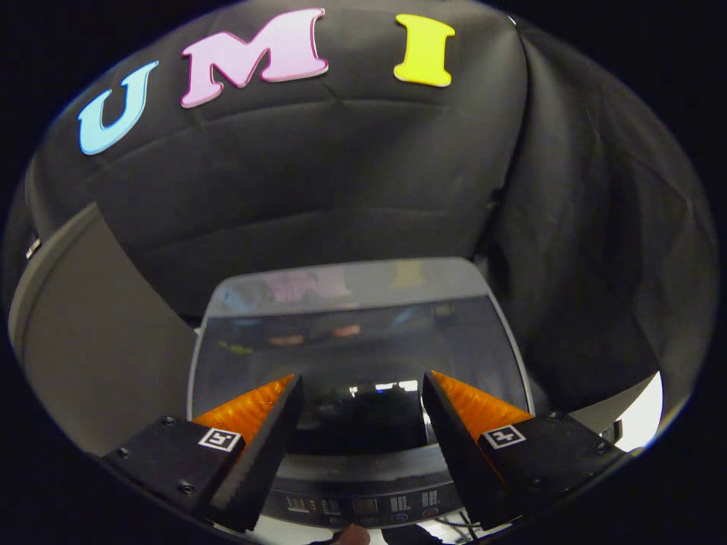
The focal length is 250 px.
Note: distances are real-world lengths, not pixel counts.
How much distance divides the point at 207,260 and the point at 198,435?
74.3 cm

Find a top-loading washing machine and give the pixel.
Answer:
(358,484)

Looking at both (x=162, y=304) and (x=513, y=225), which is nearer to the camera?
(x=162, y=304)

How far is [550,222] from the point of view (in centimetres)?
52.6

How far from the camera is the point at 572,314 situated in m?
0.507

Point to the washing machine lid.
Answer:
(358, 334)

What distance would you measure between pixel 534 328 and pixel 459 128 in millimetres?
727

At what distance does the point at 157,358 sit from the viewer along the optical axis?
20.3 cm

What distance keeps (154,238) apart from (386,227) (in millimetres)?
725

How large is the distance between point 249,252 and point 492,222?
2.544ft

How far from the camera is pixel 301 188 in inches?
22.75

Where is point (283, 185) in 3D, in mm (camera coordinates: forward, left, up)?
(564, 198, 250)

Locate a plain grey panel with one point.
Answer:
(93, 341)

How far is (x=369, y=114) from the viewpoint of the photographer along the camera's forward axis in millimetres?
472

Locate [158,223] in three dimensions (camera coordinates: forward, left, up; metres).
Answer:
(0.531, 0.601, 0.174)

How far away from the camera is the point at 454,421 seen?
9.1 centimetres

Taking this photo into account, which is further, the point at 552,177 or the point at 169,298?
the point at 169,298

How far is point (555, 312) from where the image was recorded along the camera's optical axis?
0.568 metres

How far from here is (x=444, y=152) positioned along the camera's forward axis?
55.9cm

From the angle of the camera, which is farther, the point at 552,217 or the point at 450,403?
the point at 552,217
